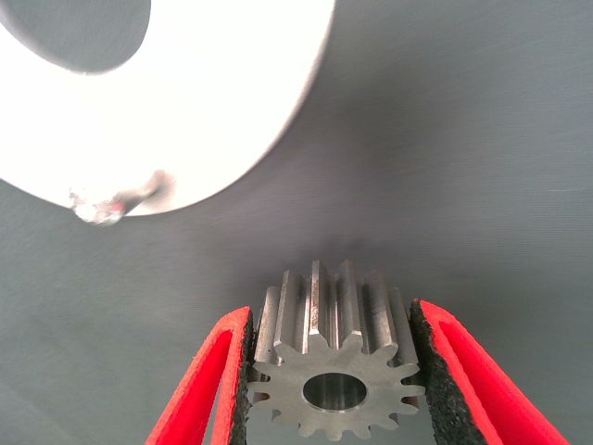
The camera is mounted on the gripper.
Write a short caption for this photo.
A gripper with red fingers holds a metal gear near a white ring-shaped plate on a dark surface.
Is point [433, 192] nearer to the camera than point [317, 352], or the other way round?
Point [317, 352].
Please identify which of point [408, 33] and point [545, 243] is nearest the camera.
Point [408, 33] is in front.
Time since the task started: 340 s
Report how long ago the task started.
340 s
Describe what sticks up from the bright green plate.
The plate is white, not green; a metal pin sticks up from it.
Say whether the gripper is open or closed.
Closed around an object
